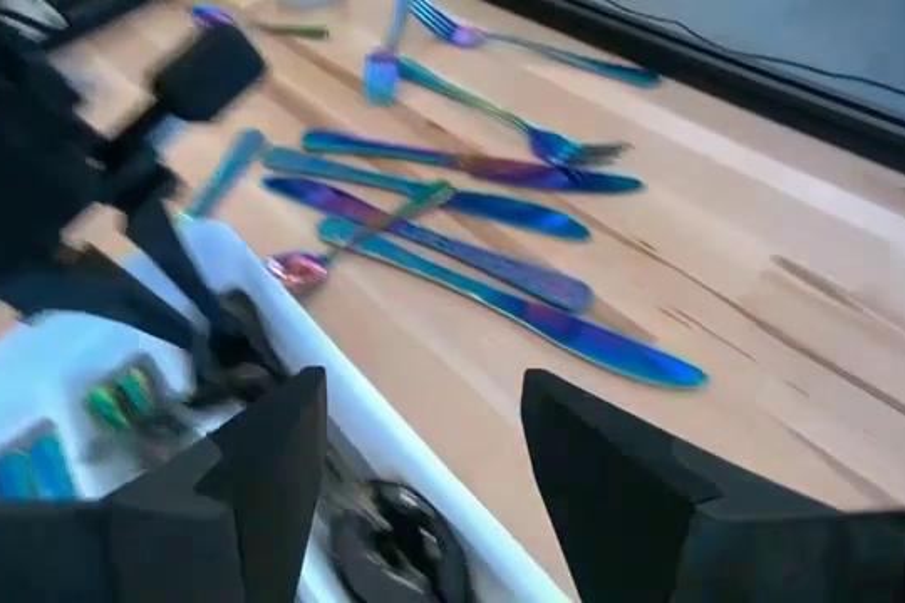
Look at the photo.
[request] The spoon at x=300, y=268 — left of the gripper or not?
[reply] yes
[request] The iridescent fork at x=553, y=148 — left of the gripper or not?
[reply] no
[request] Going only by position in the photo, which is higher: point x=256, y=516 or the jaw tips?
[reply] the jaw tips
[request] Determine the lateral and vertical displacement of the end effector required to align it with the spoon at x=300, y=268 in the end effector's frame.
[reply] 56 mm left, 42 mm down
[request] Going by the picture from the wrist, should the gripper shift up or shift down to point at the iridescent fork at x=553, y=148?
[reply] up
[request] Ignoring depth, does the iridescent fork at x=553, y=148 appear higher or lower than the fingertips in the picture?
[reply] higher
